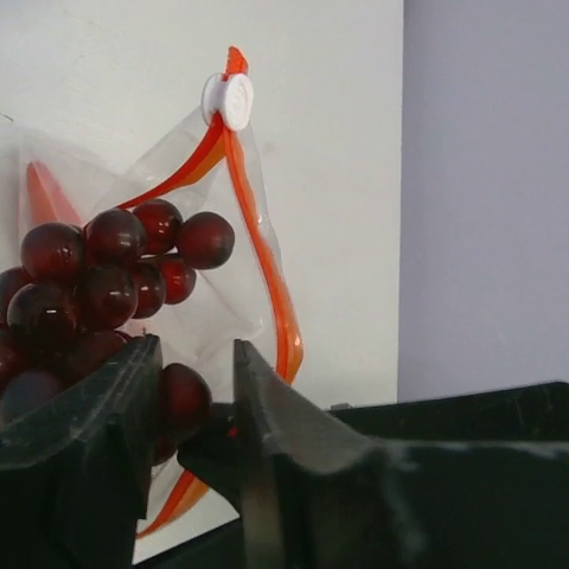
the food at (98, 275) along-axis offset from the jaw tips ... 1.8 cm
the food at (98, 275) side-to-side offset from the gripper axis ... 2.9 cm to the left
